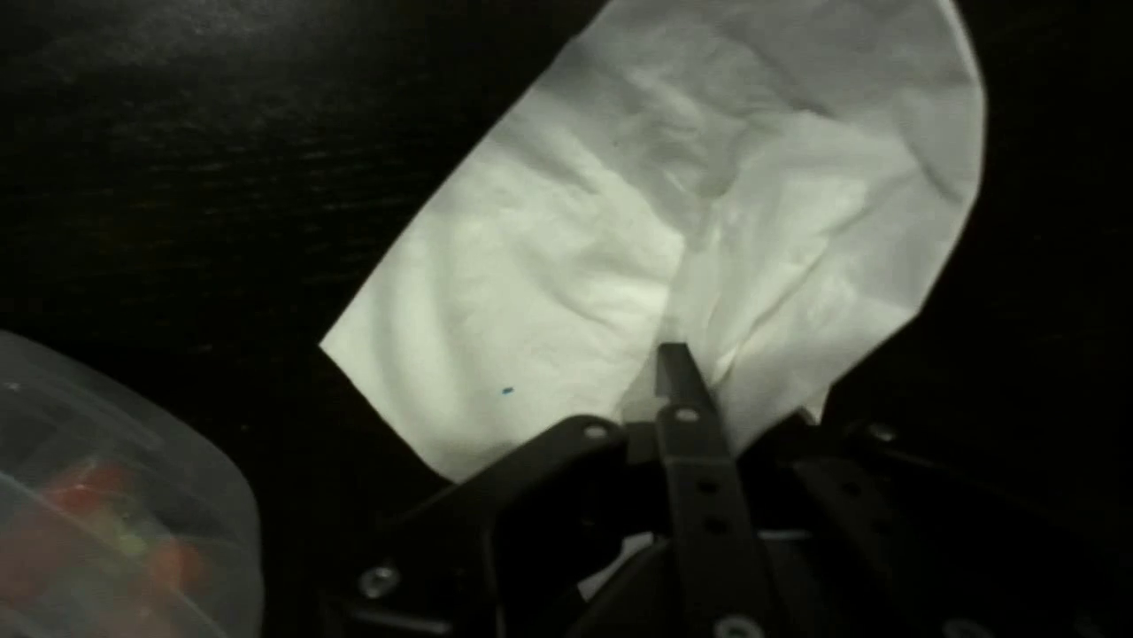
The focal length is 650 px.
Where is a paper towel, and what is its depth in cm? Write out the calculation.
Location: (530, 257)
Endpoints: (537, 81), (838, 380)
Span in the image = √((838 - 537)² + (380 - 81)²) = 424 px
Physical span ≈ 9.5 cm
Distance from the camera = focal length × physical span / span in the image = 650 × 9.5 / 424 = 14.6 cm
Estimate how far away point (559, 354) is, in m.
0.161
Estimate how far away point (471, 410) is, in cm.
16.6
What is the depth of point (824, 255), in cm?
13.7
